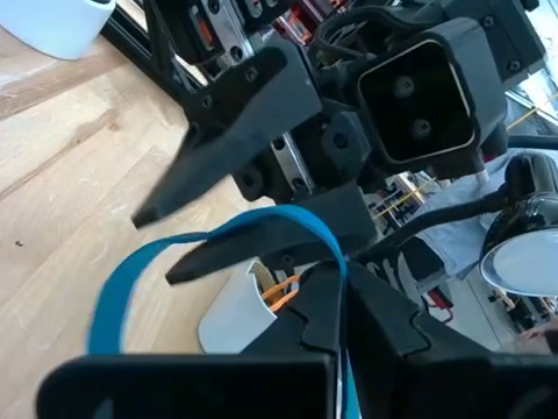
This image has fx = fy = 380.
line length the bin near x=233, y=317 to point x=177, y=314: 0.055 m
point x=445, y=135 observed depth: 0.150 m
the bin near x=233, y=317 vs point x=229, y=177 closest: the bin near x=233, y=317
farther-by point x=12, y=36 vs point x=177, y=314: 0.063 m
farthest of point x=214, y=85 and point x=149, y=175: point x=149, y=175
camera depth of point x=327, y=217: 0.150 m
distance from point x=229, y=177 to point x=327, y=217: 0.385 m
